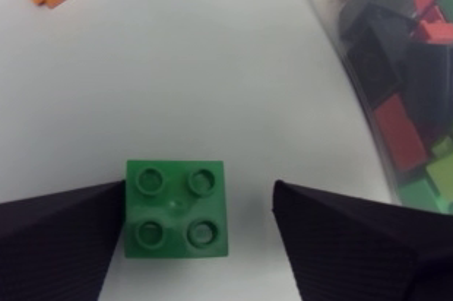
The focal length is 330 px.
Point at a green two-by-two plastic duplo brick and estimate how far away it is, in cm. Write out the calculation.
Pixel: (176, 208)
Edges: (126, 208), (225, 208)
Span in the image = 225 - 126 = 99 px
True span ~ 3.1 cm
Depth = focal length * true span / span in the image = 330 * 3.1 / 99 = 10.3 cm
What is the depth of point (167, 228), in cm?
9.6
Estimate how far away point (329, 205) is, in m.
0.07
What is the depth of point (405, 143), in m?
0.12
